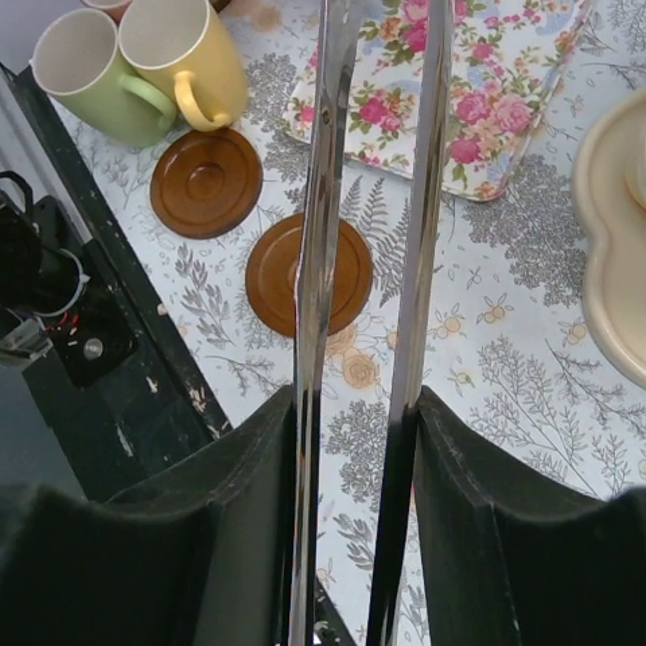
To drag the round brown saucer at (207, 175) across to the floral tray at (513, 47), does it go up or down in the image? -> up
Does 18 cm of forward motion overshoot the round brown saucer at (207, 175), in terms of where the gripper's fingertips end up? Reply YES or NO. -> NO
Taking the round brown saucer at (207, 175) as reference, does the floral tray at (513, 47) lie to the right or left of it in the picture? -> right
